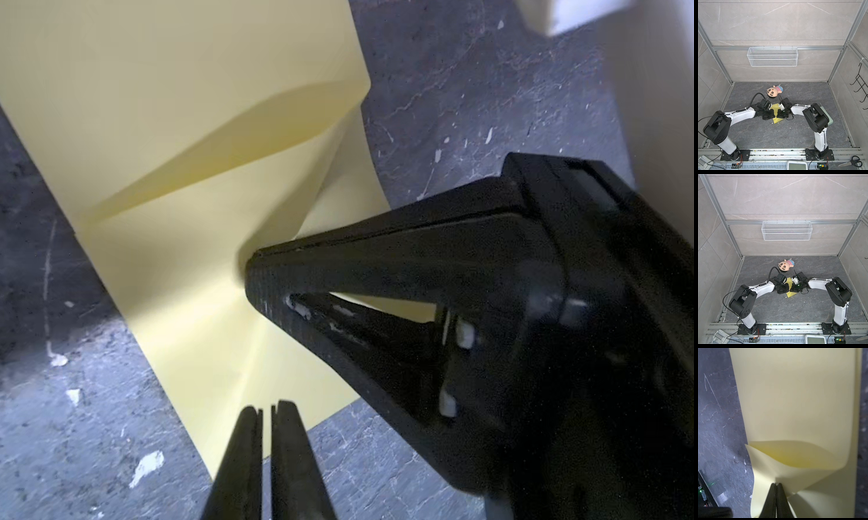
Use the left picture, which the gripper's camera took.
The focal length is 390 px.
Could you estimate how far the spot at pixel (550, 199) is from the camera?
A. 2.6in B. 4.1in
B. 4.1in
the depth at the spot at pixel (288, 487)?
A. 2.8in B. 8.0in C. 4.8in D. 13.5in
A. 2.8in
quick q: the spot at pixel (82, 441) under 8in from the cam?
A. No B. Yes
B. Yes
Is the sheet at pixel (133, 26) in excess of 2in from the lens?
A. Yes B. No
A. Yes
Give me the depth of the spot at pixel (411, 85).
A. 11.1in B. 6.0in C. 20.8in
B. 6.0in
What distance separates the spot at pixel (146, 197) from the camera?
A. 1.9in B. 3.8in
B. 3.8in
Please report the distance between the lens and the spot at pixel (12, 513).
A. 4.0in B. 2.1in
A. 4.0in
